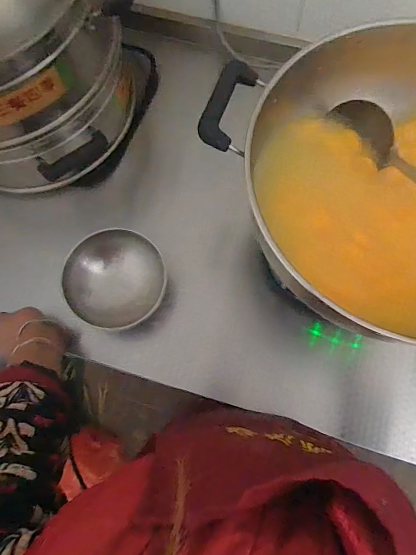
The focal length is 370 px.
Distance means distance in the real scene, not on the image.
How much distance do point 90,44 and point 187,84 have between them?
0.294m

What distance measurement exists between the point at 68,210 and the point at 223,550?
24.43 inches

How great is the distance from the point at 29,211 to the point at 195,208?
0.401 meters

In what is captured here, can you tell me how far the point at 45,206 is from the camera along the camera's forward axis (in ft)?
2.161

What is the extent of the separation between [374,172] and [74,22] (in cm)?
40.0

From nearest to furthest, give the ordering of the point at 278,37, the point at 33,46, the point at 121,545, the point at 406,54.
the point at 121,545 → the point at 33,46 → the point at 406,54 → the point at 278,37

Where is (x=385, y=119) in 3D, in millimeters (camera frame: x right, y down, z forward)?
(211, -188, 444)

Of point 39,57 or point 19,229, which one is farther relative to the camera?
point 19,229

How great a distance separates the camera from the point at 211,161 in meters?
0.890

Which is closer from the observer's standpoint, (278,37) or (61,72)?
(61,72)

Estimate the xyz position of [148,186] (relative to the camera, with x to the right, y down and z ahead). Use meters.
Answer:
(-0.122, -0.187, 0.773)

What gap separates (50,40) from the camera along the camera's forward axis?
0.416 m

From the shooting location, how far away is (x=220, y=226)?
0.787 meters

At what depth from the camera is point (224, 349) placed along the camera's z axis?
83.9 cm

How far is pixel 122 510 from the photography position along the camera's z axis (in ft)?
0.715

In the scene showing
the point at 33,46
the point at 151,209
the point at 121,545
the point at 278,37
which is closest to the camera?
the point at 121,545

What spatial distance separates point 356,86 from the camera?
1.578 ft

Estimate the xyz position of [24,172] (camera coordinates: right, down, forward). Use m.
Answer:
(-0.302, -0.174, 0.620)

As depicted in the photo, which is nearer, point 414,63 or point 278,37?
point 414,63

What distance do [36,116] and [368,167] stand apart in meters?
0.434

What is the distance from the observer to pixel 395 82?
1.560 feet

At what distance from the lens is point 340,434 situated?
753mm

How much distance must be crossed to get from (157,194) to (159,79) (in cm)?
22.3
